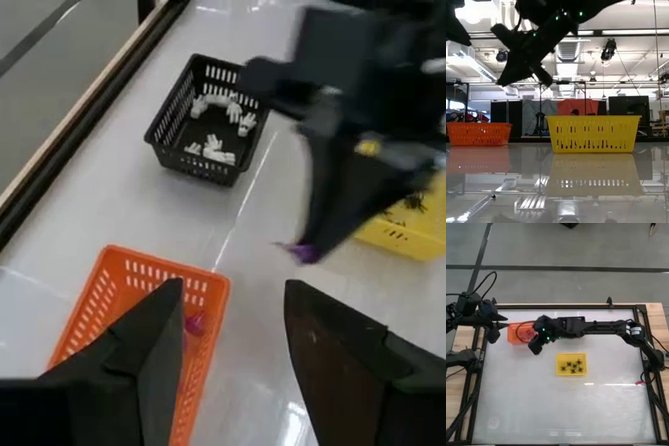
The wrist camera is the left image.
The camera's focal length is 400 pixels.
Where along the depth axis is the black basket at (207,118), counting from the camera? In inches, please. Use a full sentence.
Seen from the camera, the black basket at (207,118) lies at a depth of 19.7 in.

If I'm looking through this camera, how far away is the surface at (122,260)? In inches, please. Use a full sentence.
The surface at (122,260) appears at a camera distance of 13.7 in.

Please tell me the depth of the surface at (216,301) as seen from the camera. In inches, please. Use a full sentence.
The estimated depth of the surface at (216,301) from the camera is 13.4 in.

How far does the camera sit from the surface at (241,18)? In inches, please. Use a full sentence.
The scene depth at the surface at (241,18) is 24.9 in.

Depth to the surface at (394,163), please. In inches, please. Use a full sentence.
From where the picture was taken, the surface at (394,163) is about 8.2 in away.

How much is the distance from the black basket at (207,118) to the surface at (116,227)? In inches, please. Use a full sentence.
The estimated distance from the surface at (116,227) to the black basket at (207,118) is 7.2 in.

